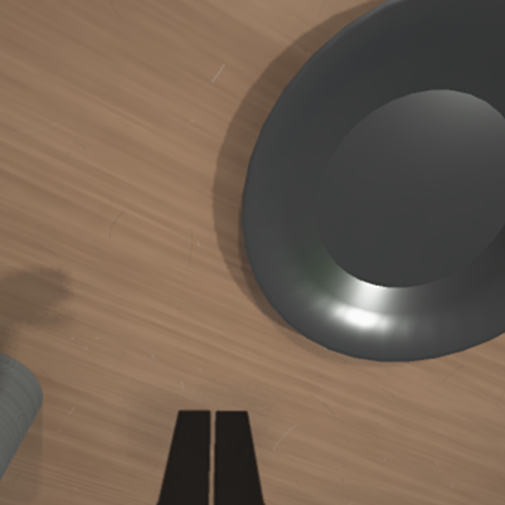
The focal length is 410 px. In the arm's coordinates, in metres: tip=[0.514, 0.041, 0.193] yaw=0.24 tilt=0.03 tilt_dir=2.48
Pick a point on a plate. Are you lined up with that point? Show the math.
Plate: pixel (440, 170)
Spot straight below the gripper: (221, 241)
Error right in the image: about 0.113 m
Error up in the image: about 0.045 m
Image right, in the arm's axes = (cos(yaw), sin(yaw)) = (cos(0.24), sin(0.24)) = (0.971, 0.238)
Image up, in the arm's axes = (-sin(yaw), cos(yaw)) = (-0.238, 0.971)
Move = error right * image right + error up * image up = 0.113 * (0.971, 0.238) + 0.045 * (-0.238, 0.971) = (0.099, 0.071) m
Target = tip + move = (0.514, 0.041) + (0.099, 0.071) = (0.613, 0.112) m
Distance to move = sqrt(0.099^2 + 0.071^2) = 0.122 m
Lined up (within 0.02 m)? 0.122 >= 0.02, so no
